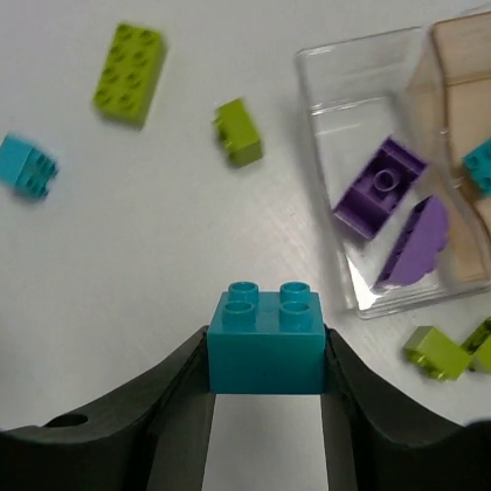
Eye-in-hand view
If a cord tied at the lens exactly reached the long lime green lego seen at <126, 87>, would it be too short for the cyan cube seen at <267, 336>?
No
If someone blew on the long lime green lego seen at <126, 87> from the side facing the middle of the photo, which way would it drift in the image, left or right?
Left
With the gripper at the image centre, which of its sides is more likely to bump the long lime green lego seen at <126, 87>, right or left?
Left
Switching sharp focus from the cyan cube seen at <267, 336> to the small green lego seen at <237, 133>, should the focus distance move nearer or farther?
Farther
